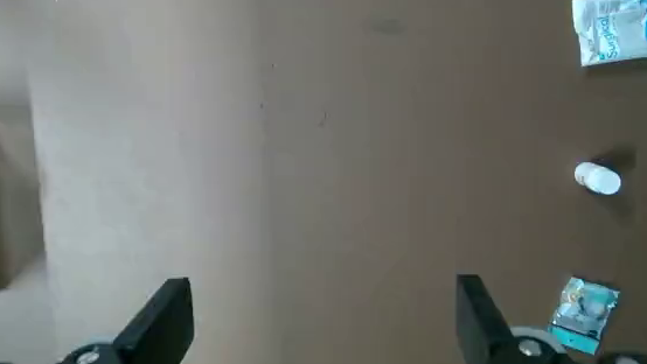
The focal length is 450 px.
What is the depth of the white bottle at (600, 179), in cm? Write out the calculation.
Actual span ≈ 6.0 cm
Endpoints: (574, 171), (620, 186)
Apparent span = √((620 − 574)² + (186 − 171)²) = 48 px
Distance = focal length × actual span / apparent span = 450 × 6.0 / 48 = 56.2 cm
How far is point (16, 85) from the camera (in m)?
0.606
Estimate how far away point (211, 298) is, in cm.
63.2
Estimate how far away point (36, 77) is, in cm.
60.5
